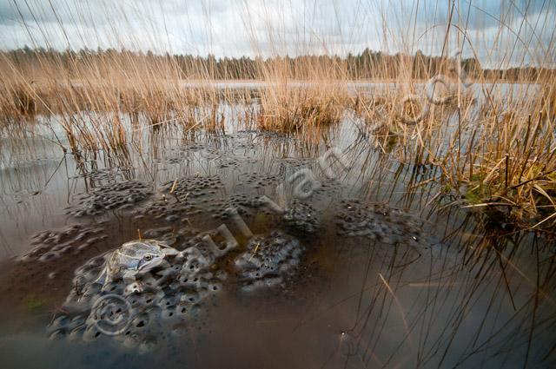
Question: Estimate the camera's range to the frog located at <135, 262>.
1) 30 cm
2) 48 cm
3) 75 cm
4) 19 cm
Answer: 1)

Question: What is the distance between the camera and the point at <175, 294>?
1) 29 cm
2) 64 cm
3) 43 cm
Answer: 1)

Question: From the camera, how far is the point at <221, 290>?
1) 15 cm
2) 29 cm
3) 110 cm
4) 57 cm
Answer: 2)

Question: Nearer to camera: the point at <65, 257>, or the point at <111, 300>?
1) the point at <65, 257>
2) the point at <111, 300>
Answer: 2)

